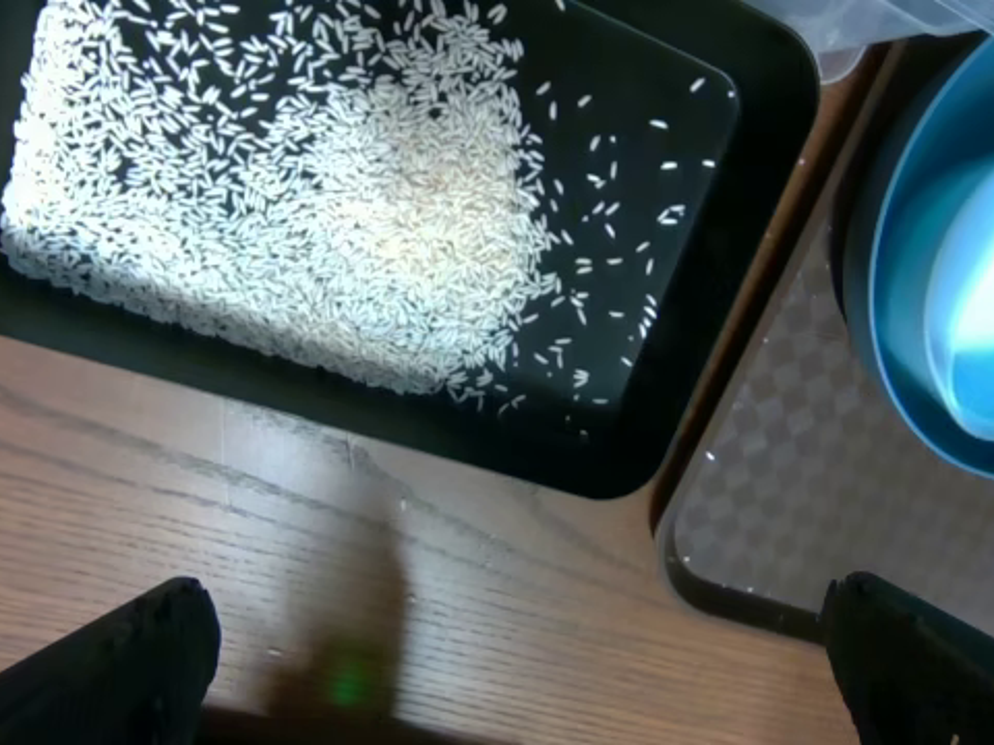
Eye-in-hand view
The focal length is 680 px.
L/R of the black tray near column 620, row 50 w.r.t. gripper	right
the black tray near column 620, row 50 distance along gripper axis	21.7 centimetres
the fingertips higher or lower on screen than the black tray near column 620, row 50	lower
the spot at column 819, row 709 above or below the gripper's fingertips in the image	below
